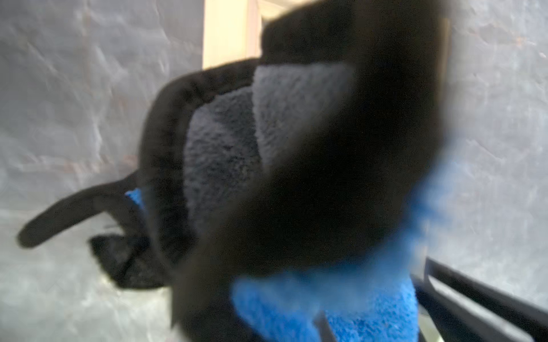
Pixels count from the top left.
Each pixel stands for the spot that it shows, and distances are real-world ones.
Q1. If I drew a straight line from the point at x=477, y=109 to the point at x=113, y=48, how long would it be?
A1. 0.258 metres

Q2. State how much farther from the camera the point at x=448, y=67 is than the point at x=82, y=294.
A2. 0.060 metres

Q3. camera distance: the point at x=67, y=107 less than the point at x=477, y=109?
A3. yes

Q4. Assess if the point at x=74, y=92 is at a larger distance from the camera than the point at x=459, y=250.
A4. no

Q5. How far off is the point at x=113, y=48 from whoever took this picture?
A5. 0.086 metres

Q6. how far is the point at x=74, y=92 from the point at x=448, y=67 in real life
A6. 0.237 metres

